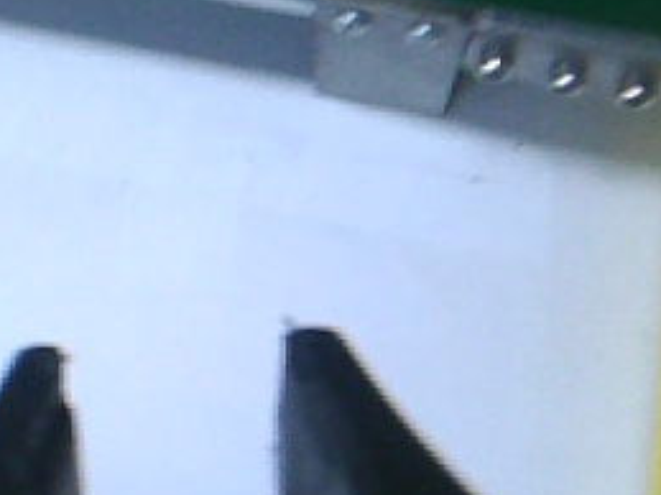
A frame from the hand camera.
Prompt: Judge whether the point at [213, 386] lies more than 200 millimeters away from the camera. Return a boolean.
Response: true

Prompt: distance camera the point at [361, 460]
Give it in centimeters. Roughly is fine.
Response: It's 9 centimeters away.

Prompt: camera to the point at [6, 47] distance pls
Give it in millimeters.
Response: Depth: 333 millimeters.

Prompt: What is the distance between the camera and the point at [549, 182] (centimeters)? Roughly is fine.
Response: It's about 33 centimeters away.

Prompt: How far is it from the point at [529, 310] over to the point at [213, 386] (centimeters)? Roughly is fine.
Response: approx 8 centimeters

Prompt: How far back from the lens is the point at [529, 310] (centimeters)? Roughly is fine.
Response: That's 32 centimeters.

